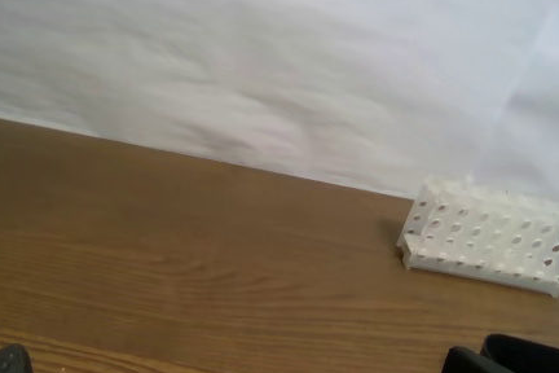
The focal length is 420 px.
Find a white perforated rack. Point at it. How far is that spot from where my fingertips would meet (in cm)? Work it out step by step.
Where the fingertips would meet: at (234, 372), depth ≈ 9.6 cm
White perforated rack: at (488, 235), depth ≈ 45.2 cm
Forward = object depth - fingertip depth = 45.2 - 9.6 = 35.6 cm
Right of the fingertips ≈ 27.7 cm
Down from the fingertips ≈ -1.7 cm
Straight-line distance = √(forward² + right² + down²) = √(35.6² + 27.7² + (-1.7)²) = 45.1 cm
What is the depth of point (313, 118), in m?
0.592
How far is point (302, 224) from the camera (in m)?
0.523
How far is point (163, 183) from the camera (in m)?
0.559
